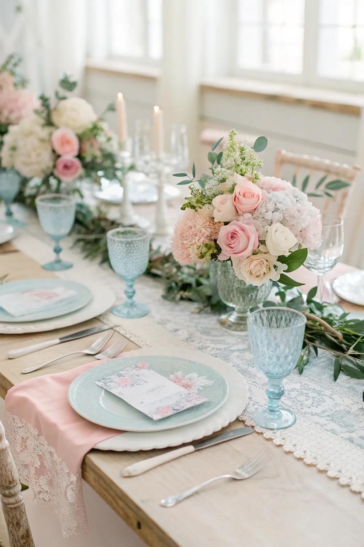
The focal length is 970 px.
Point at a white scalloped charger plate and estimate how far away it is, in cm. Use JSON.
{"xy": [191, 428], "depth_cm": 141.7}
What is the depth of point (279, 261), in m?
1.560
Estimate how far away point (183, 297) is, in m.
1.964
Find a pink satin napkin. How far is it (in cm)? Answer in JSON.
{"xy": [52, 443], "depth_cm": 144.5}
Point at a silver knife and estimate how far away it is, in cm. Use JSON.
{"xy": [182, 452], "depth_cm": 137.4}
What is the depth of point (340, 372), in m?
1.622
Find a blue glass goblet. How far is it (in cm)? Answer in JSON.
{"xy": [276, 358], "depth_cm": 142.6}
